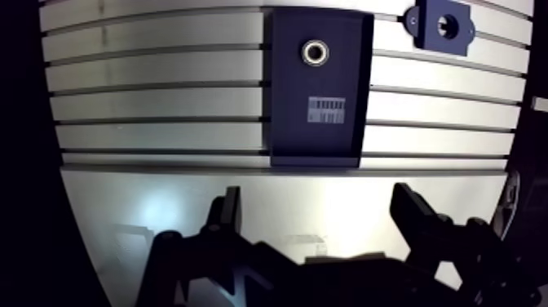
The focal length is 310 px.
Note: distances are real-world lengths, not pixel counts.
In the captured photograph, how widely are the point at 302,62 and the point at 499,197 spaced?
454 mm

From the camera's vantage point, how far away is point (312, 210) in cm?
47.8

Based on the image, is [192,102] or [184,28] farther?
[192,102]

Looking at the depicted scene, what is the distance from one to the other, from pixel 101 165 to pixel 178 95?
184 millimetres

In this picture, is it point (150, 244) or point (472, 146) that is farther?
point (150, 244)

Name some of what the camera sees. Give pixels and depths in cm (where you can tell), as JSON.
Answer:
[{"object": "smooth plate", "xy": [269, 196], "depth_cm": 46.8}, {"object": "small metal ring bearing", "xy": [315, 54]}, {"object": "dark housing block", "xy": [441, 26], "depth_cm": 36.3}, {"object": "dark rectangular tray", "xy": [318, 131], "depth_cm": 42.7}]

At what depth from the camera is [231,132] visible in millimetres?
438

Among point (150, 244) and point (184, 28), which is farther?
point (150, 244)

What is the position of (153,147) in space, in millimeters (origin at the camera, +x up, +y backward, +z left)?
(14, -451, 163)

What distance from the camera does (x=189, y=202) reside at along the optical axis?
0.47m

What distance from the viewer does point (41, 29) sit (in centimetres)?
37.3

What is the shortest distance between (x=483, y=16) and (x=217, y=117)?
17.09 inches

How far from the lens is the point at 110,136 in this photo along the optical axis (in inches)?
17.57

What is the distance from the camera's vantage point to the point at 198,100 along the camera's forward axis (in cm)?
42.1

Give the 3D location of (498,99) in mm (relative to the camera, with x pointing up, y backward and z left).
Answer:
(95, -404, -392)

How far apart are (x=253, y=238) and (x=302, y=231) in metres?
0.08

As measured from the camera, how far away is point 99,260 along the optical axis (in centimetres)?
54.3

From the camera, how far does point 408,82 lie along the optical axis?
398 mm
